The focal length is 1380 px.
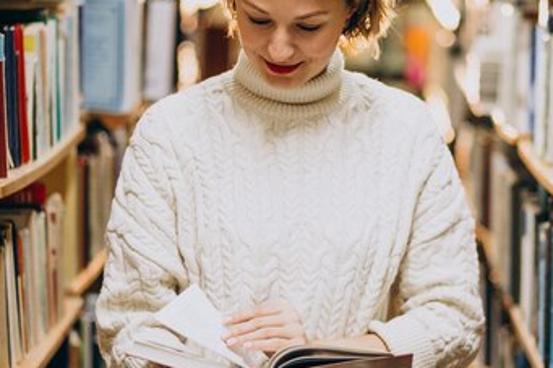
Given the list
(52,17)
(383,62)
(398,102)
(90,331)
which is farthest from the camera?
(383,62)

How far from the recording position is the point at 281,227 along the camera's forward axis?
85.3 inches

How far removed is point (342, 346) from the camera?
2.02 m

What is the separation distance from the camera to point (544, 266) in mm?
3017

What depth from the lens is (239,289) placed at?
2145 mm

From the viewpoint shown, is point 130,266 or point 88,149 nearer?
point 130,266

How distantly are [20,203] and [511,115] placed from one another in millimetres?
1389

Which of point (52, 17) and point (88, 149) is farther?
point (88, 149)

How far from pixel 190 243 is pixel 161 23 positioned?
230 centimetres

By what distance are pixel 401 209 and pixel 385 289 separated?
0.42 ft

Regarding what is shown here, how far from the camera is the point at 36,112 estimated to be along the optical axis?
9.73 ft

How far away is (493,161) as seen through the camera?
4.16 meters

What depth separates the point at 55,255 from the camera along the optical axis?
3.25 metres

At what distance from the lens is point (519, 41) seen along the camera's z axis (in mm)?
3599

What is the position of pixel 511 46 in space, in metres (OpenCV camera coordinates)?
(0.64, -0.37, 3.74)

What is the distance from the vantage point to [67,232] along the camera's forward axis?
11.5 feet

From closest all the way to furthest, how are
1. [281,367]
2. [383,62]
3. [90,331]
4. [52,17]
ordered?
[281,367] → [52,17] → [90,331] → [383,62]

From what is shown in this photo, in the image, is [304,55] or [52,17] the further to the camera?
[52,17]

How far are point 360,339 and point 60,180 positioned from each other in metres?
1.56

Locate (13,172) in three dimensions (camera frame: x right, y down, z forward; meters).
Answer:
(-0.51, -0.02, 2.71)

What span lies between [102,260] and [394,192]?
1775 mm

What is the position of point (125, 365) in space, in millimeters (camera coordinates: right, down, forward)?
(-231, 278, 2122)

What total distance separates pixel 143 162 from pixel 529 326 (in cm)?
144
